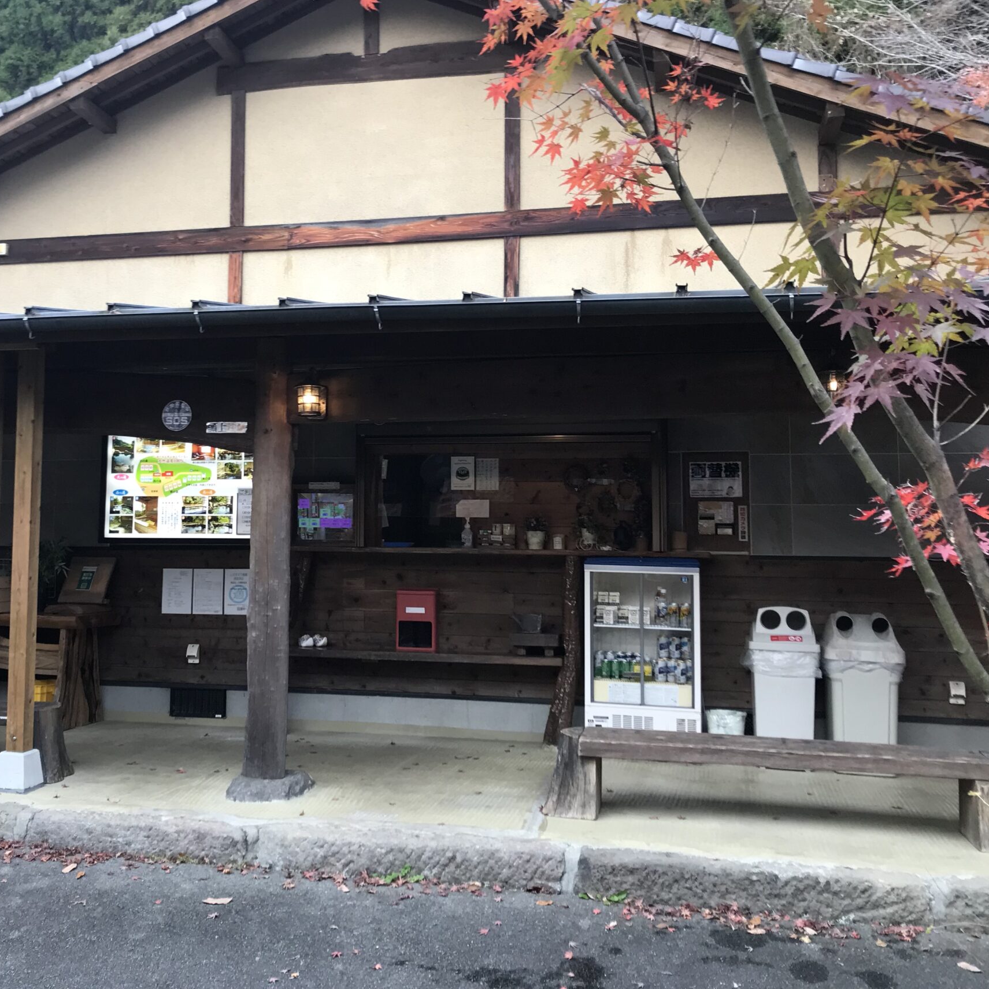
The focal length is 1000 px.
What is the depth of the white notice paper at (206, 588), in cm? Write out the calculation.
Opposite edges: (208, 568), (208, 614)
Actual size ≈ 39.7 cm
Apparent size = 614 − 568 = 46 px
Depth = focal length × actual size ÷ apparent size = 1000 × 39.7 ÷ 46 = 863.0 cm
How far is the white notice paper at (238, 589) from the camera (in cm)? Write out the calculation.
Opposite edges: (237, 569), (235, 614)
Actual size ≈ 39.1 cm
Apparent size = √((237 − 235)² + (614 − 569)²) = 45 px
Depth = focal length × actual size ÷ apparent size = 1000 × 39.1 ÷ 45 = 868.9 cm
